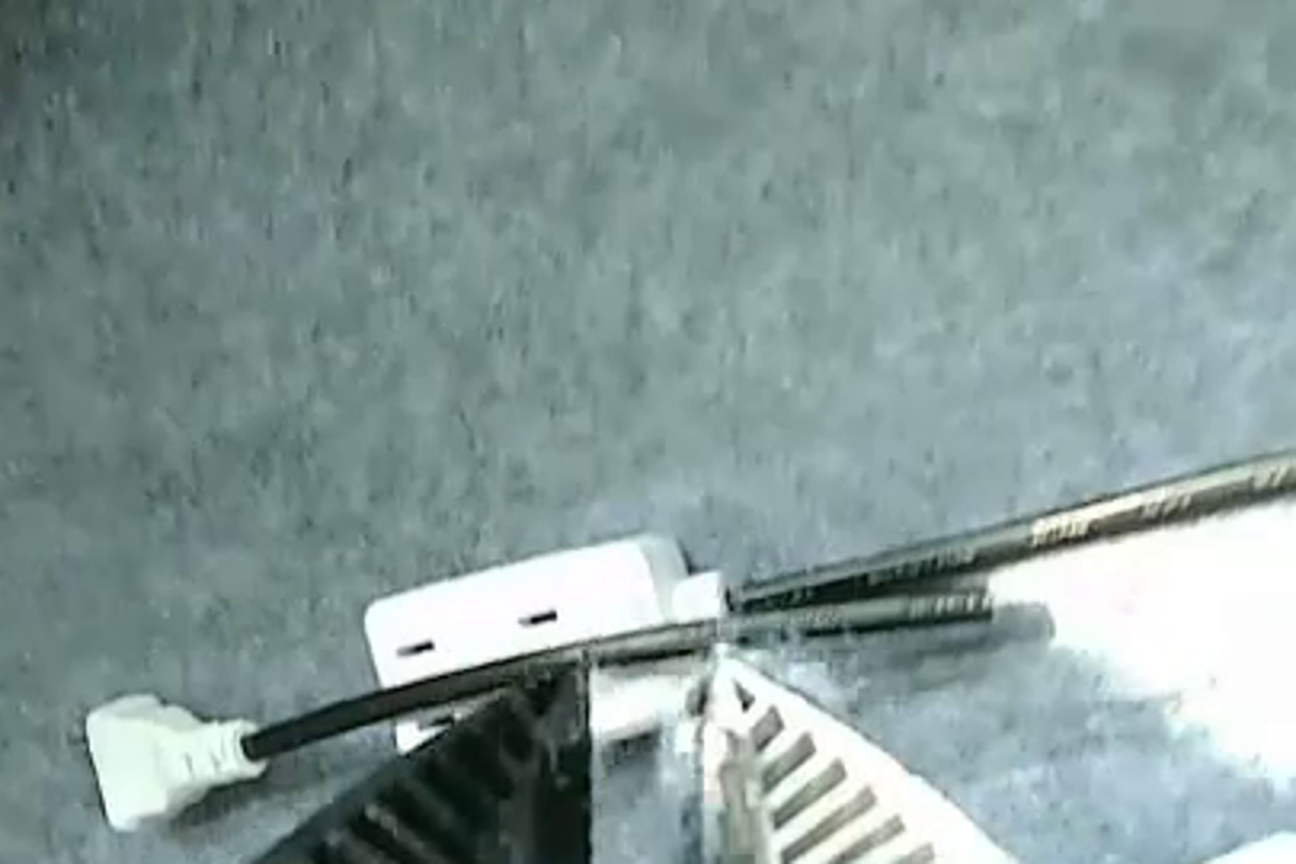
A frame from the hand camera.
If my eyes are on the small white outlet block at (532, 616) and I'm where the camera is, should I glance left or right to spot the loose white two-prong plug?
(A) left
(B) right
A
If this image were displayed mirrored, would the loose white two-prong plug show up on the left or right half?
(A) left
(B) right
B
